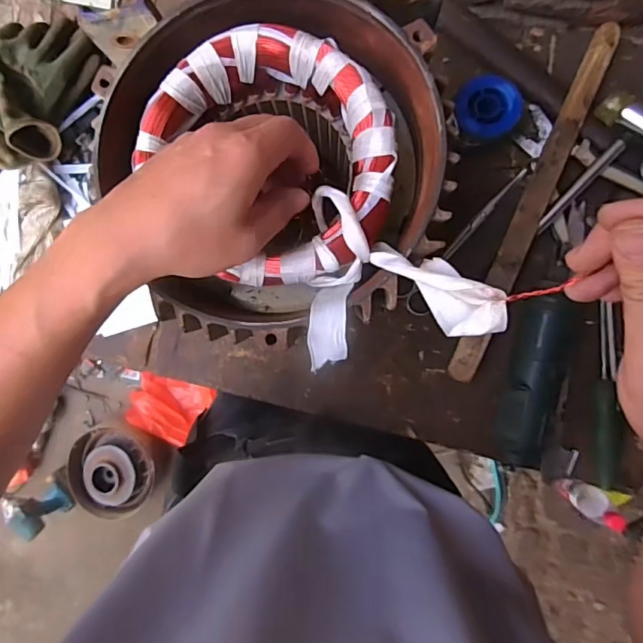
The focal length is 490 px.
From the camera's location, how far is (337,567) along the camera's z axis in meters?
0.352

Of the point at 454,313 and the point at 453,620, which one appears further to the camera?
the point at 453,620

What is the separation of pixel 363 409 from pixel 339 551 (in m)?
0.232

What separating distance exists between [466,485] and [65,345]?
1.360 meters

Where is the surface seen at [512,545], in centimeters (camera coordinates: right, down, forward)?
(46.4, 55.0, 145.8)

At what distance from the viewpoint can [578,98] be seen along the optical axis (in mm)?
518

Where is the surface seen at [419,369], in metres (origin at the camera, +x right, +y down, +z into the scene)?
(0.101, 0.046, 0.585)

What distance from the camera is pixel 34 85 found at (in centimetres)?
48.8

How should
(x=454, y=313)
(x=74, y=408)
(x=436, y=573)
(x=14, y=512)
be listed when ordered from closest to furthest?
(x=454, y=313) → (x=436, y=573) → (x=14, y=512) → (x=74, y=408)

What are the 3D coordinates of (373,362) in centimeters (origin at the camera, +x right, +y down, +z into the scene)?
(5.2, 4.0, 58.6)

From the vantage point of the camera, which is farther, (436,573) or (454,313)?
(436,573)

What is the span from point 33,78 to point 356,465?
53.9 cm

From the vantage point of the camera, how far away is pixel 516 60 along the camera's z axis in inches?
21.20

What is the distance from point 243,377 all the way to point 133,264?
0.375 m

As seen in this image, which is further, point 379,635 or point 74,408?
point 74,408

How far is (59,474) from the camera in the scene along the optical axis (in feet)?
4.668

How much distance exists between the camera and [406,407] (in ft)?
1.923

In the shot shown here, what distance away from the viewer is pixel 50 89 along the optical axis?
0.501m

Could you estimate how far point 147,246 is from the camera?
22.6 centimetres

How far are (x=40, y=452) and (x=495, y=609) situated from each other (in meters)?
1.491

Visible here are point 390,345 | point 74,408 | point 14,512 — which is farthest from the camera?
point 74,408

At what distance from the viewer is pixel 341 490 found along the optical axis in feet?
1.436

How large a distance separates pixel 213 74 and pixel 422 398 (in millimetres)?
414
